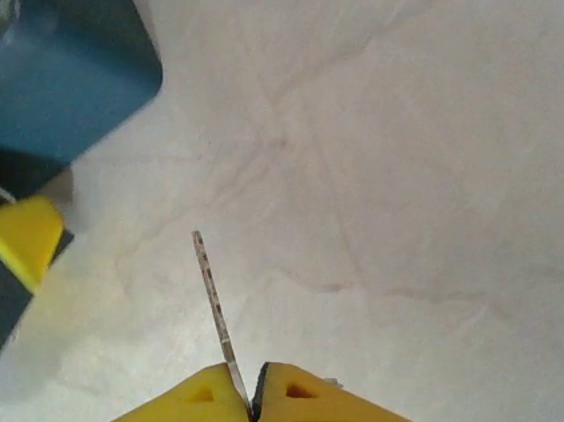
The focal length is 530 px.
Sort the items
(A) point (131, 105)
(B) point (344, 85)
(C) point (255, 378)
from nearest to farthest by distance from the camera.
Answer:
(C) point (255, 378), (B) point (344, 85), (A) point (131, 105)

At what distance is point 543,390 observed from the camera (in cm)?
15.3

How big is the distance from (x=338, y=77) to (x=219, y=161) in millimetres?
54

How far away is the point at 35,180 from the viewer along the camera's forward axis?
0.230 meters

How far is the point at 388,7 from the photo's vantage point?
17.8 centimetres

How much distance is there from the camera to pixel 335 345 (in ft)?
0.584

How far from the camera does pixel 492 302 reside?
6.29 inches

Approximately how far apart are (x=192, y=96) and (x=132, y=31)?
3.6cm

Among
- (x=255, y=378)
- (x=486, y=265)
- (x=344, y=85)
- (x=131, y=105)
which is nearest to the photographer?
(x=255, y=378)

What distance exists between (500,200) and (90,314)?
16.8 centimetres

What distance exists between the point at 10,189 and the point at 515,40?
20.8 centimetres

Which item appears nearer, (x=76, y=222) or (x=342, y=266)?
(x=342, y=266)

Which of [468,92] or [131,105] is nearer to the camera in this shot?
[468,92]

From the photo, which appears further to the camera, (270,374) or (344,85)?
(344,85)

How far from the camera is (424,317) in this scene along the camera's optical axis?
0.548ft

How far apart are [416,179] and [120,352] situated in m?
0.137

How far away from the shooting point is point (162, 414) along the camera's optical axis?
0.242 feet

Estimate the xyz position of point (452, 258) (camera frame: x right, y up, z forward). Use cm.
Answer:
(5.2, -1.5, 16.5)

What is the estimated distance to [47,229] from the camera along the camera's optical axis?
0.202m

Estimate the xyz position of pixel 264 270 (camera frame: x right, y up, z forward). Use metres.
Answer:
(-0.006, -0.022, 0.190)

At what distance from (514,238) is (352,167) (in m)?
0.054

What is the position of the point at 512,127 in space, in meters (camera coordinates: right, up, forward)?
(0.069, 0.025, 0.161)

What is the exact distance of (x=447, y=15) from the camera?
170 millimetres
